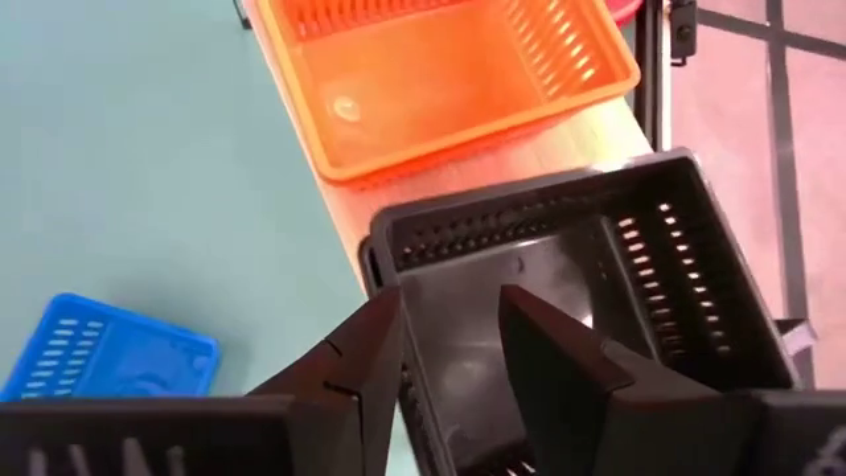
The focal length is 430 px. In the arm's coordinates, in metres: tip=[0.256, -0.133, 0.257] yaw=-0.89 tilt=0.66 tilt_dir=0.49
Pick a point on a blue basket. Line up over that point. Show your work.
Blue basket: at (103, 352)
Spot straight below the gripper: (387, 349)
Offset right in the picture ≈ -0.215 m
Offset up in the picture ≈ -0.007 m
Picture right, in the arm's axes = (cos(yaw), sin(yaw)) = (cos(-0.89), sin(-0.89)) = (0.629, -0.777)
Picture up, in the arm's axes = (-sin(yaw), cos(yaw)) = (0.777, 0.629)
Move = offset right · picture right + offset up · picture up = -0.215 · (0.629, -0.777) + (-0.007) · (0.777, 0.629) = (-0.141, 0.163) m
New position = tip + move = (0.256, -0.133) + (-0.141, 0.163) = (0.115, 0.030) m
Distance to move = √((-0.141)² + 0.163²) = 0.216 m
Lined up before the move (within 0.02 m)? 0.216 ≥ 0.02, so no
